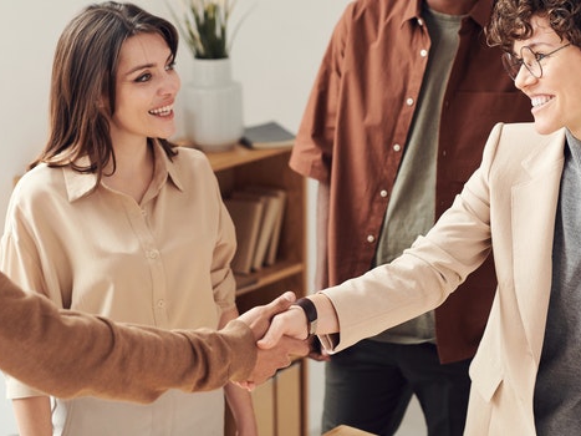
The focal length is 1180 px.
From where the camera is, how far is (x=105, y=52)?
2554 mm

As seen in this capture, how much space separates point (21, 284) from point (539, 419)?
1.08 m

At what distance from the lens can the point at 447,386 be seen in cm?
299

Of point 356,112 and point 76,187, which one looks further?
point 356,112

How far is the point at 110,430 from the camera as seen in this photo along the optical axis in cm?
254

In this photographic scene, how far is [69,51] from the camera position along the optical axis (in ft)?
8.39

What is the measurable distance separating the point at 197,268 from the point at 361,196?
2.02 feet

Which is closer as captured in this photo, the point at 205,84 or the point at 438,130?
the point at 438,130

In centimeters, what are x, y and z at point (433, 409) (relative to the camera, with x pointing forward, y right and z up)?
(302, 37, -49)

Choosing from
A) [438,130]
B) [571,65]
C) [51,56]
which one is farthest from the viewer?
[51,56]

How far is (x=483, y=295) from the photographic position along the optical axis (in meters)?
2.98

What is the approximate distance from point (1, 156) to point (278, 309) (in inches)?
51.9

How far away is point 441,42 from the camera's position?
2967mm

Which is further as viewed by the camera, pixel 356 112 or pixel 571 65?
pixel 356 112

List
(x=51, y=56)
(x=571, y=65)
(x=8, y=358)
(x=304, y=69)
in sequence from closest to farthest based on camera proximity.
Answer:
(x=8, y=358), (x=571, y=65), (x=51, y=56), (x=304, y=69)

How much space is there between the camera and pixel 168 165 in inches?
104

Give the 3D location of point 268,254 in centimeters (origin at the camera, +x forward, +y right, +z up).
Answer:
(400, -8, -12)

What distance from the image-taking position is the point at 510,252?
2349mm

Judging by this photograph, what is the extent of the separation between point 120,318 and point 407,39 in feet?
3.48

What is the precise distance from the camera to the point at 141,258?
2.51 m

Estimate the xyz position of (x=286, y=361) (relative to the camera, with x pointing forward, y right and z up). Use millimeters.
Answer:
(2424, -8, -296)

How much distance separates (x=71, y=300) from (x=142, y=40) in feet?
1.94

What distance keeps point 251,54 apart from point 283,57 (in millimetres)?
151
